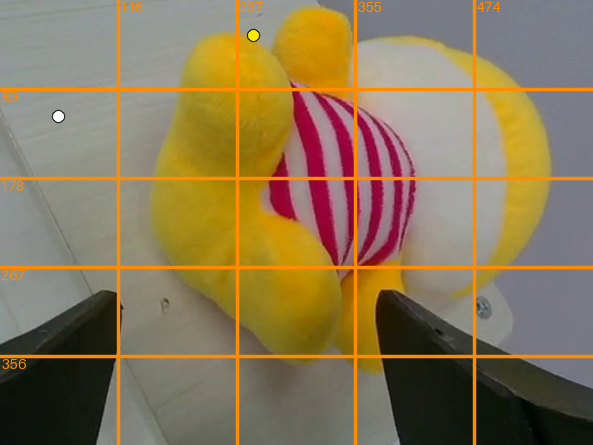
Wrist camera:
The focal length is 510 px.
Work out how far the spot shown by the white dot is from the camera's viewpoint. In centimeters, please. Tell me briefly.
Roughly 20.0 cm from the viewpoint.

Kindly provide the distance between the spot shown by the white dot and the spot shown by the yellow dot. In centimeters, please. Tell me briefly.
I'd say 11.8 cm.

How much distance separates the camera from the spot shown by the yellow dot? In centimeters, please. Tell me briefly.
It's roughly 27.2 cm from the lens.

